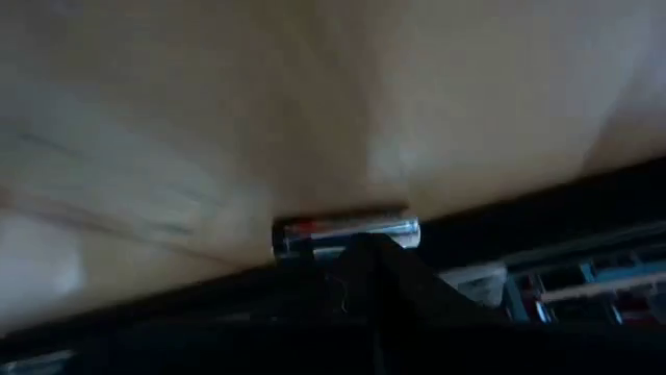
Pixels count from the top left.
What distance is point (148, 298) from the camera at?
approximately 16.9 cm
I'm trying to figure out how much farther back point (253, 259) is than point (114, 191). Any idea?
approximately 6.2 cm
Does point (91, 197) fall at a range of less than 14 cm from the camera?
yes
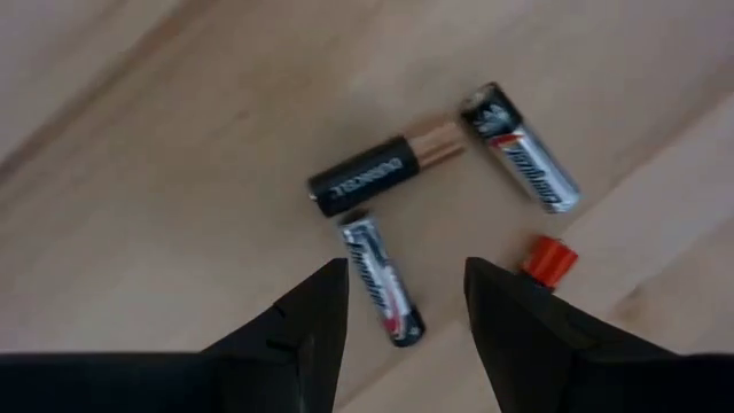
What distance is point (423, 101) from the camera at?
approximately 11.9 cm
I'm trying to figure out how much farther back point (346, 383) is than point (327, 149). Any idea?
approximately 2.5 cm
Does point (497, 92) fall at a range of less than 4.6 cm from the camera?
no
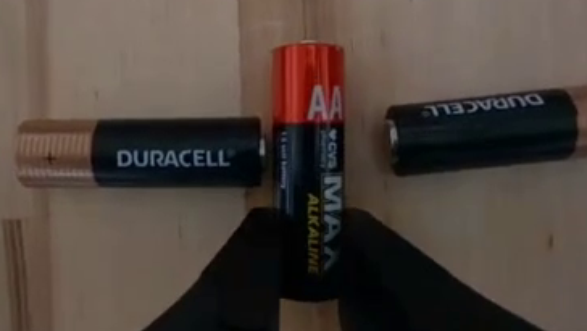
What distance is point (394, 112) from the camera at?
approximately 10.0 cm
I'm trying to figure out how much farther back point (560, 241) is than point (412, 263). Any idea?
approximately 3.2 cm
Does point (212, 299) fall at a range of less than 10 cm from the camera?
yes
